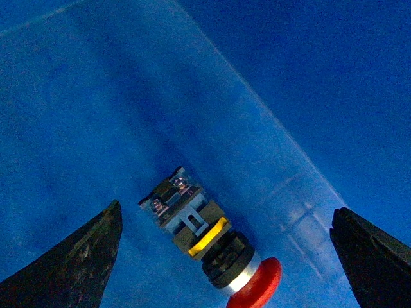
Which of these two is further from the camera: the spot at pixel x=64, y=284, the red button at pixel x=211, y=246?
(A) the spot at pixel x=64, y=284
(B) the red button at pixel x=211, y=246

B

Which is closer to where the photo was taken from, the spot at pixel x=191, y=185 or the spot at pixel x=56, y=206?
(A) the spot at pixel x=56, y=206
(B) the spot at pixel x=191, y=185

B

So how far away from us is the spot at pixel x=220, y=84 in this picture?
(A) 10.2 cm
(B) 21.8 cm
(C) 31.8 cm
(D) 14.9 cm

B

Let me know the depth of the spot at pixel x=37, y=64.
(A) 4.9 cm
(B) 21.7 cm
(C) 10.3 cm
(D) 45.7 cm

B

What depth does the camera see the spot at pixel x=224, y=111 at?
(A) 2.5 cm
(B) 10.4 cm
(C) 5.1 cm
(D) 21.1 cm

D

